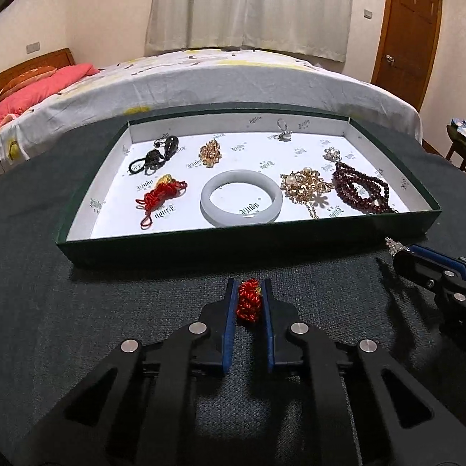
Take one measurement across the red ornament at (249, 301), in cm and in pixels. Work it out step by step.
True size ~ 2.7 cm
Edge pixels: (247, 323), (252, 278)
Size in the image = sqrt((252 - 247)**2 + (323 - 278)**2) = 45 px
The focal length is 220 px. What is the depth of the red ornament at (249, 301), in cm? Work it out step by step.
Depth = focal length * true size / size in the image = 220 * 2.7 / 45 = 13.2 cm
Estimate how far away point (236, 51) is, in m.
1.296
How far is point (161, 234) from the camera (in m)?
0.115
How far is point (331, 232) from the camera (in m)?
0.141
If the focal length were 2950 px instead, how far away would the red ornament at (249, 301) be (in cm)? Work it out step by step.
Depth = focal length * true size / size in the image = 2950 * 2.7 / 45 = 177.0 cm
